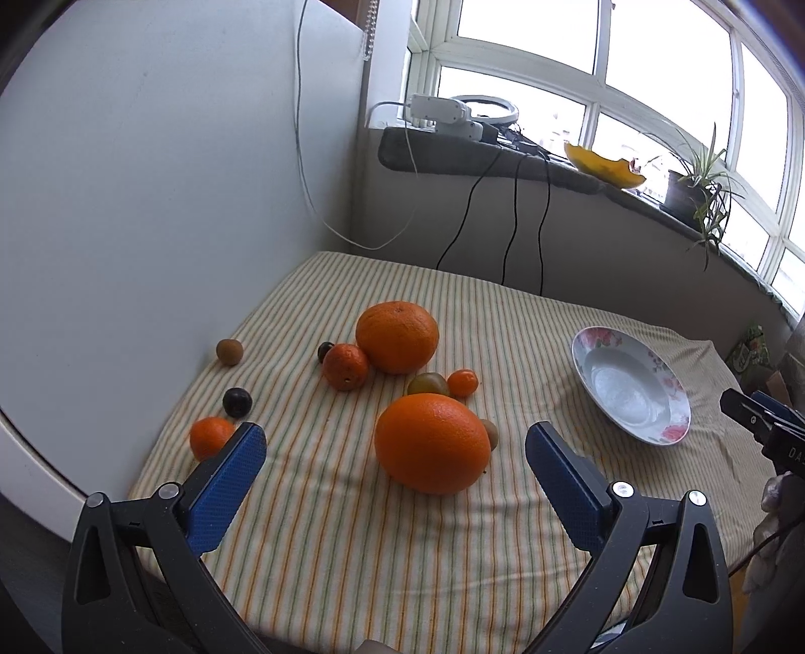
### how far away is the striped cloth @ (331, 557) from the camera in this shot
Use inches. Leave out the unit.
5.9

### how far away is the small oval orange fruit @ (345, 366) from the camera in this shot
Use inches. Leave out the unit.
9.6

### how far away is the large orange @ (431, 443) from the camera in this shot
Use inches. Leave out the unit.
6.6

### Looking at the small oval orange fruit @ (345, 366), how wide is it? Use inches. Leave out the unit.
1.5

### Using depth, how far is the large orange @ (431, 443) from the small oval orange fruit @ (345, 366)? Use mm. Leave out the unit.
104

